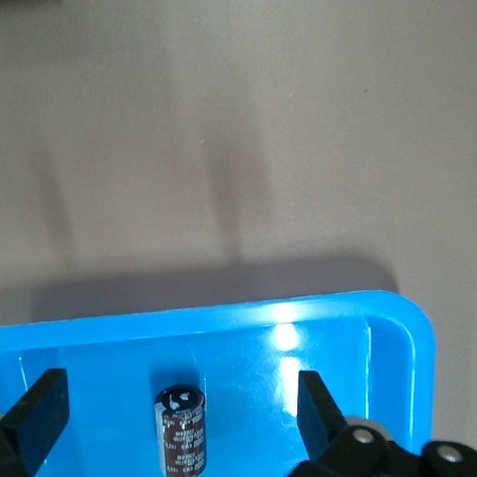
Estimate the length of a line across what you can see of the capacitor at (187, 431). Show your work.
Actual size ≈ 2.8 cm
Edges: (156, 433), (205, 431)
Size in the image = √((205 − 156)² + (433 − 431)²) = 49 px
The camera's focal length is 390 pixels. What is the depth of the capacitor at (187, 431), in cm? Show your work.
Depth = focal length × actual size / size in the image = 390 × 2.8 / 49 = 22.3 cm
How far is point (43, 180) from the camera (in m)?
0.21
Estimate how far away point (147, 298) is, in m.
0.23
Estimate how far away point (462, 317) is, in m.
0.24
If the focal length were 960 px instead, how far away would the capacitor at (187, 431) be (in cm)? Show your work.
Depth = focal length × actual size / size in the image = 960 × 2.8 / 49 = 54.9 cm
